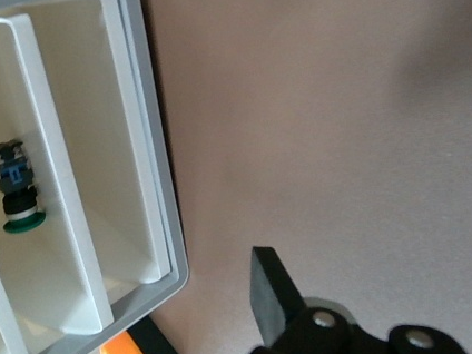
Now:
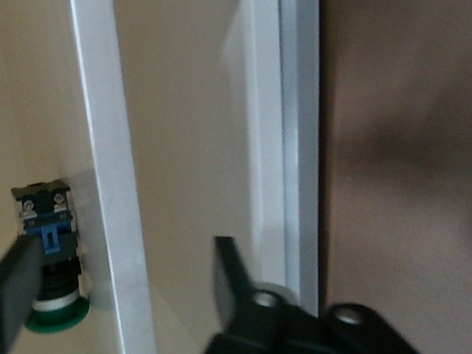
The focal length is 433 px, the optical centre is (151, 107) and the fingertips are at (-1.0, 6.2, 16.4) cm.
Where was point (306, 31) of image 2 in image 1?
[139, 40]
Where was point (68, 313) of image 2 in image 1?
[32, 219]
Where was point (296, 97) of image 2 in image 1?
[139, 73]
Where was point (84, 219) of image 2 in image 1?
[34, 161]
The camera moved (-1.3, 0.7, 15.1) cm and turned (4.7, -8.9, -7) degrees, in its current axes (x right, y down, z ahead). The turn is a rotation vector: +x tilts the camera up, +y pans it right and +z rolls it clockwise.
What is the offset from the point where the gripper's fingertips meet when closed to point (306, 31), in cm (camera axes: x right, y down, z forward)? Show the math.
Same point in image 1: (139, 40)
Lens distortion: small
Corrected for the turn = (139, 40) rotated by (-4.7, 8.9, 7) degrees = (212, 79)
Shift in x = 212 - 306 = -94 px
Pixels from centre = 212 - 151 = 61 px
Depth = (focal length * move right - pixels from centre * move ahead) / shift = (433 * (-1.3) - 61 * 15.1) / (-94) = (-562.9 - 921.1) / (-94) = -1484 / (-94) = 15.8 cm
Right of the camera = (x - centre x) * depth / focal length = (306 - 151) * 15.8 / 433 = 5.7 cm
Down from the camera = (y - centre y) * depth / focal length = (31 - 107) * 15.8 / 433 = -2.8 cm
From the fingertips = (right, down, depth) - fingertips = (5.7, -2.8, 15.8) - (-1.0, 6.2, 16.4) = (6.7, -9.0, -0.6) cm
Is that point where the fingertips would close? no
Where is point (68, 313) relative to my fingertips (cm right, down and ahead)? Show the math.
Same point in image 1: (32, 219)
Lens distortion: small
Corrected for the turn = (32, 219) rotated by (-4.7, 8.9, 7) degrees = (85, 242)
Shift in y = 242 - 313 = -71 px
Pixels from centre = 242 - 107 = 135 px
Depth = (focal length * move down - pixels from centre * move ahead) / shift = (433 * 0.7 - 135 * 15.1) / (-71) = (303.1 - 2038.5) / (-71) = -1735.4 / (-71) = 24.4 cm
Right of the camera = (x - centre x) * depth / focal length = (68 - 151) * 24.4 / 433 = -4.7 cm
Down from the camera = (y - centre y) * depth / focal length = (313 - 107) * 24.4 / 433 = 11.6 cm
From the fingertips = (right, down, depth) - fingertips = (-4.7, 11.6, 24.4) - (-1.0, 6.2, 16.4) = (-3.7, 5.4, 8.0) cm
Is that point where the fingertips would close? no
